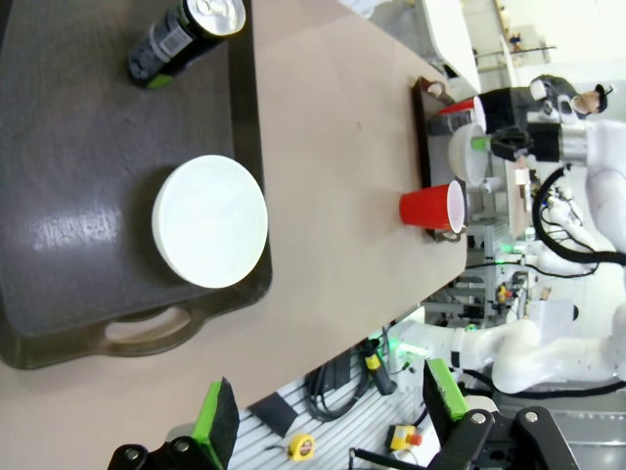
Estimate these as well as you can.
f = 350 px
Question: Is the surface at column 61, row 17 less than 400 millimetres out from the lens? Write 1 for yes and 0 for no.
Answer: 1

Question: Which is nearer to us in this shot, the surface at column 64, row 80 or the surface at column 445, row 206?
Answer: the surface at column 64, row 80

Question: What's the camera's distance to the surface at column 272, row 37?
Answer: 415 millimetres

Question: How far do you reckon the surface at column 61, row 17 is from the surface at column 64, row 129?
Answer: 109 millimetres

